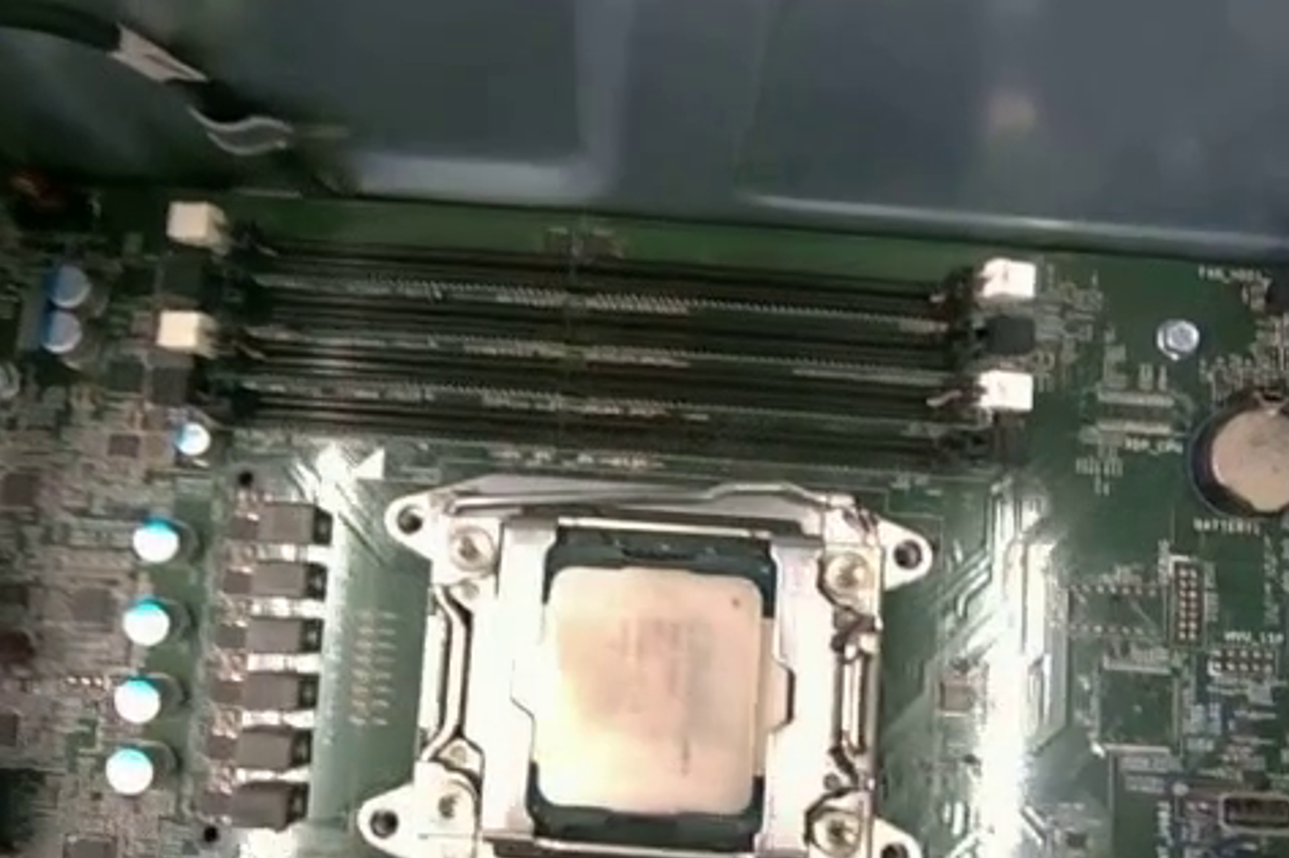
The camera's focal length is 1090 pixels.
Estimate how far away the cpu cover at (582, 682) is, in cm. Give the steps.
Actual size ~ 8.3 cm
Edges: (422, 678), (877, 692)
Size in the image = sqrt((877 - 422)**2 + (692 - 678)**2) = 455 px
Distance from the camera = focal length * actual size / size in the image = 1090 * 8.3 / 455 = 19.9 cm
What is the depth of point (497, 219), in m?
0.21
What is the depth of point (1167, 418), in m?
0.21
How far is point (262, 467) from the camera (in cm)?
20.5
